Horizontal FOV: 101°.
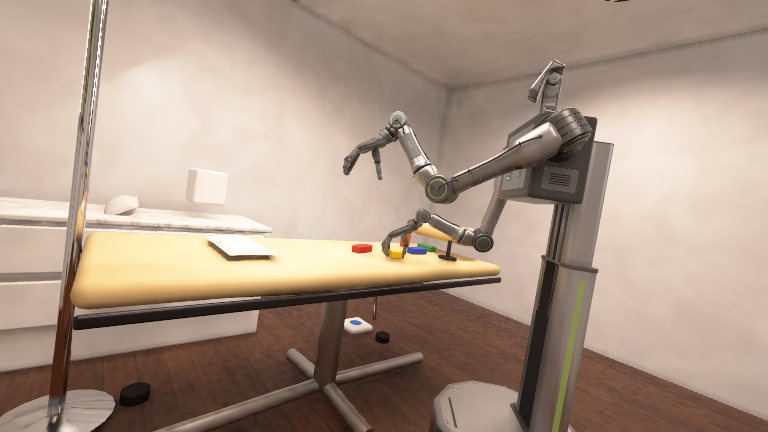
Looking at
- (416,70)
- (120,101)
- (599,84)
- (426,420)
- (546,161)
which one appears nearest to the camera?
(546,161)

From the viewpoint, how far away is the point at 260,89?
2.76 m

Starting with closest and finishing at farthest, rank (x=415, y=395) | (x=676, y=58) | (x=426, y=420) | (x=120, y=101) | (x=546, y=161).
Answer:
(x=546, y=161) < (x=426, y=420) < (x=415, y=395) < (x=120, y=101) < (x=676, y=58)

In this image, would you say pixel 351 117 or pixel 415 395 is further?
pixel 351 117

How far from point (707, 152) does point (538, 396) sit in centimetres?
257.0

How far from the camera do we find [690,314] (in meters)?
2.44

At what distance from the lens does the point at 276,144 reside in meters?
2.92

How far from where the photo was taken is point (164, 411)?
4.561 feet

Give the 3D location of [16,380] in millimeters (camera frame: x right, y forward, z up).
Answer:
(-1666, 1437, -746)

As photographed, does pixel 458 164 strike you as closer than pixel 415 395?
No

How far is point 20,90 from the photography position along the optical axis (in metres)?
1.88

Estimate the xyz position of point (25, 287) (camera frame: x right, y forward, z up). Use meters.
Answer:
(-1.640, 1.449, -0.327)

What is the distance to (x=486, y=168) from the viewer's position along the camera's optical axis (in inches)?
41.22

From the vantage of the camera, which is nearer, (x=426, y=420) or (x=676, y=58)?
(x=426, y=420)

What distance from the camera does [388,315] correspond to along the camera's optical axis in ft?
9.78

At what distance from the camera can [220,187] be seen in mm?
2159

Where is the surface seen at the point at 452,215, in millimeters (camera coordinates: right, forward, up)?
(900, 4165, 7)

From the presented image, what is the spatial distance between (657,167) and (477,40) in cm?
192.1

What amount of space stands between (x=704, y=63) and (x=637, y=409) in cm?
263.9

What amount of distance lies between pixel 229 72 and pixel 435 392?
2.80m

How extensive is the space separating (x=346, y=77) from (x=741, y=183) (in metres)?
3.37

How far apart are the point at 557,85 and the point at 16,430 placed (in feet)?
7.71

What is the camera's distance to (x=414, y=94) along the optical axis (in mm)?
3951
